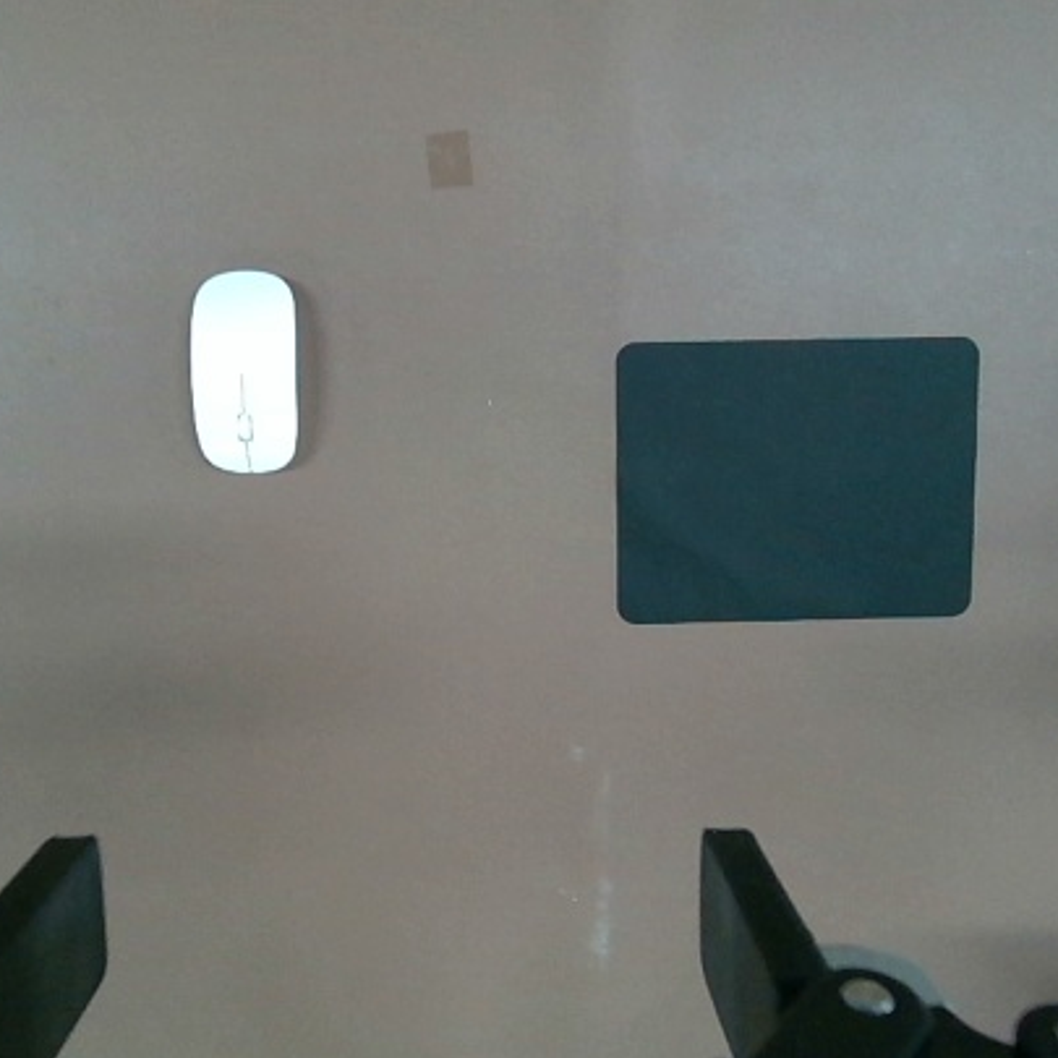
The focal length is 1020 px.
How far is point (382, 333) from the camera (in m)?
0.573
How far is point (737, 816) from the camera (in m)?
0.607
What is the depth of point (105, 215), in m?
0.565
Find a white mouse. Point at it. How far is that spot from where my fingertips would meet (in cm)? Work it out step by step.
Where the fingertips would meet: pixel (407, 851), depth ≈ 16.4 cm
White mouse: pixel (244, 377), depth ≈ 56.4 cm
Forward = object depth − fingertip depth = 56.4 − 16.4 = 40.0 cm
Right of the fingertips ≈ -11.6 cm
Down from the fingertips ≈ -11.3 cm
Total distance = √(forward² + right² + down²) = √(40.0² + (-11.6)² + (-11.3)²) = 43.2 cm
